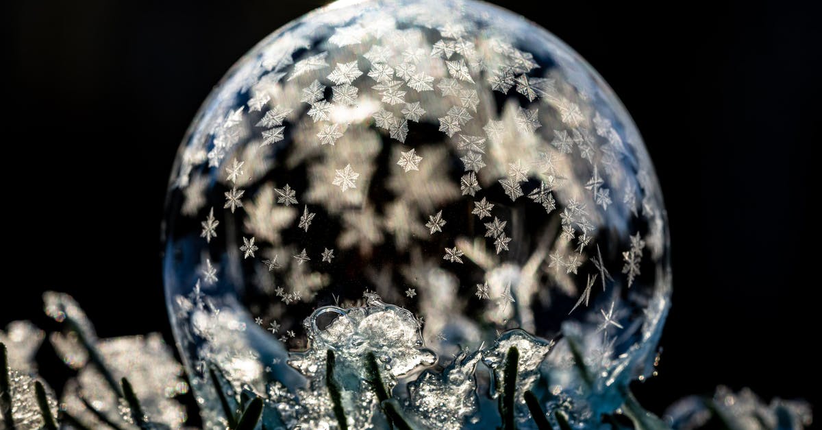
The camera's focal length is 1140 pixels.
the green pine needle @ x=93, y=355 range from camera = 11.6 centimeters
